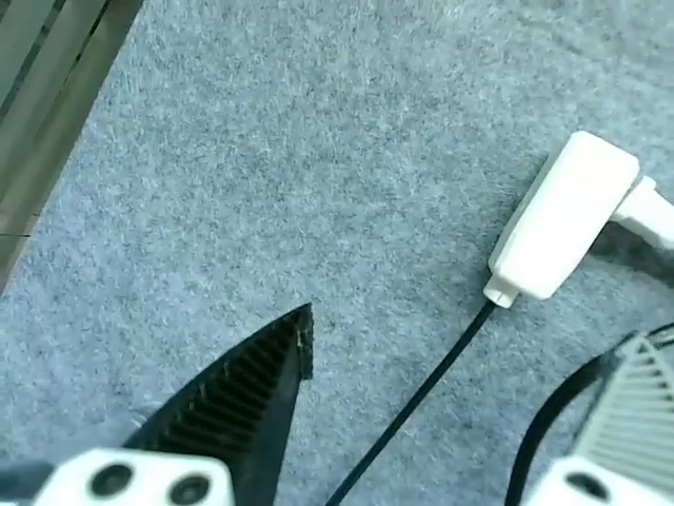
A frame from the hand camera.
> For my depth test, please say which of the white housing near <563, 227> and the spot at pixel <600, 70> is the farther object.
spot at pixel <600, 70>
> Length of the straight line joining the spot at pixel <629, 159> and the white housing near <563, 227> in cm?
2.4
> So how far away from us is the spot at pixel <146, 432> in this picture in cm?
8.3
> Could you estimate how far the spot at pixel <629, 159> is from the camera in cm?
13.0
